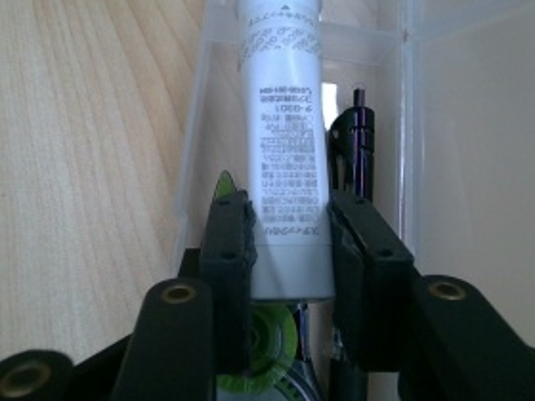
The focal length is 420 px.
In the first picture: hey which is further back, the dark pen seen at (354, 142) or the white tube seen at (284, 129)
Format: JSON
{"result": "dark pen"}
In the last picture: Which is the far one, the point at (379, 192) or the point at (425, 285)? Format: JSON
{"result": "point at (379, 192)"}
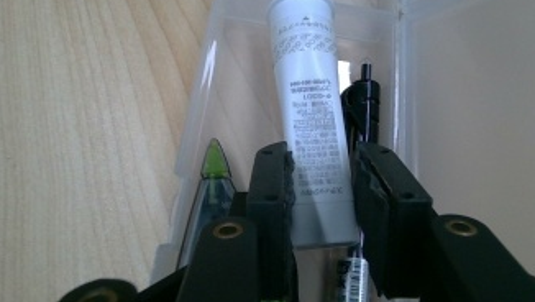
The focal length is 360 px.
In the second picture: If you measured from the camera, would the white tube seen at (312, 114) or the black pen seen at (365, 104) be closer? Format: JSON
{"result": "white tube"}
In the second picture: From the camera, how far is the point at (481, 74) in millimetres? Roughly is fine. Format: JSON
{"result_mm": 152}
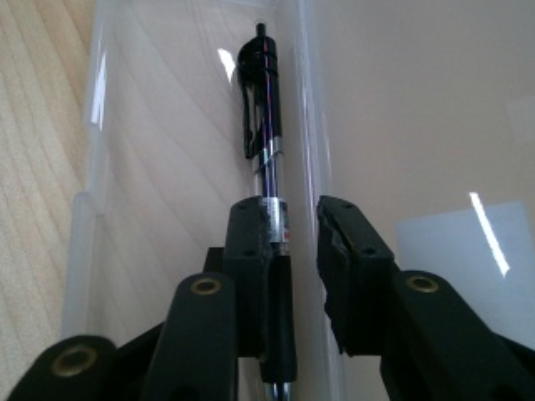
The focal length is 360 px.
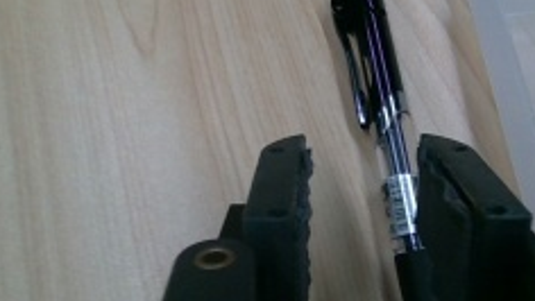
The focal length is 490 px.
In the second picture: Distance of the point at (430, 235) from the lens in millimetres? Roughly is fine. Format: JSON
{"result_mm": 67}
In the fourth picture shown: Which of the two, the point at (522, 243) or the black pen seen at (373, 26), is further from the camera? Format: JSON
{"result": "black pen seen at (373, 26)"}
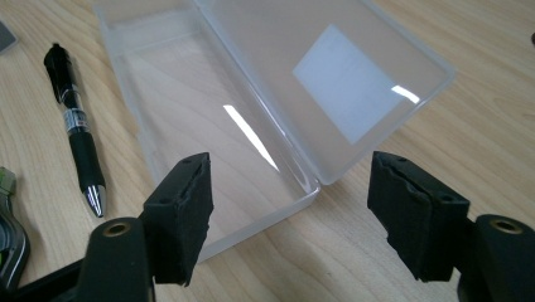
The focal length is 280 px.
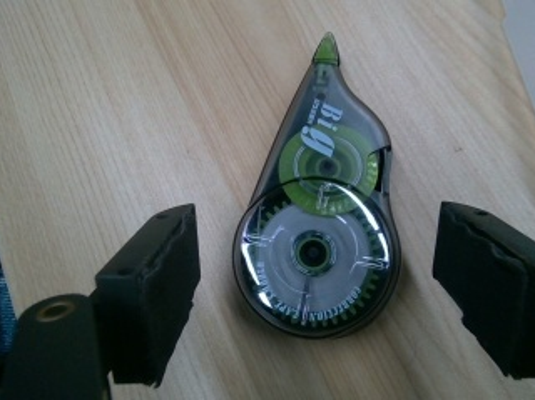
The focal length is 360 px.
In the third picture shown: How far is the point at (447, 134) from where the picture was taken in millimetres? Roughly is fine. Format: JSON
{"result_mm": 169}
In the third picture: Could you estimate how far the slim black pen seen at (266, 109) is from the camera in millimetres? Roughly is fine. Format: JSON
{"result_mm": 134}
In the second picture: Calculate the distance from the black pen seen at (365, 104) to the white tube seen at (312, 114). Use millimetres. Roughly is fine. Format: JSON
{"result_mm": 34}
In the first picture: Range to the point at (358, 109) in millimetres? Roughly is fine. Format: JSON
{"result_mm": 151}
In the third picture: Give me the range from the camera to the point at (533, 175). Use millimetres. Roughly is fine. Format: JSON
{"result_mm": 177}
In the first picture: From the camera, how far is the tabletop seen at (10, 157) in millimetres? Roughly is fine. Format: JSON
{"result_mm": 140}
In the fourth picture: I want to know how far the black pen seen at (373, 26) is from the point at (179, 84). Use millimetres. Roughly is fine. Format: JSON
{"result_mm": 60}
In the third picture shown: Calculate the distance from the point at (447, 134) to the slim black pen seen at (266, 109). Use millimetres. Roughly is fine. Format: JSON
{"result_mm": 91}
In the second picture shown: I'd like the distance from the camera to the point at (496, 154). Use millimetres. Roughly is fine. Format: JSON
{"result_mm": 142}
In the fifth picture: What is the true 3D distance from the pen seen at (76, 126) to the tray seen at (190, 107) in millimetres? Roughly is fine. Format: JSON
{"result_mm": 66}
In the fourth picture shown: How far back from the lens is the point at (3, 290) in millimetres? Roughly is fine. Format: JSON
{"result_mm": 133}
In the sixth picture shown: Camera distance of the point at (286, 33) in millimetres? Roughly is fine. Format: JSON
{"result_mm": 143}
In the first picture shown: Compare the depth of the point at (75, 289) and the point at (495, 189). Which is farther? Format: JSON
{"result": "point at (495, 189)"}
